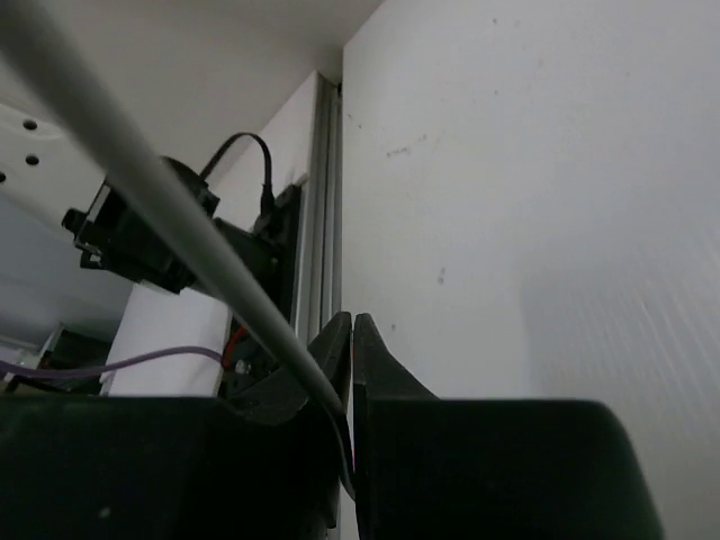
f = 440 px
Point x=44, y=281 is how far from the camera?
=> 96.3 inches.
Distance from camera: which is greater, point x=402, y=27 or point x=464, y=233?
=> Point x=402, y=27.
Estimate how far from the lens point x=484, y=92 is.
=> 10.8 inches.
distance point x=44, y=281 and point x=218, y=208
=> 96.0 inches.
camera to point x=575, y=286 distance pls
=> 6.9 inches.
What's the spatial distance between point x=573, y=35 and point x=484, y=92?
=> 2.2 inches.
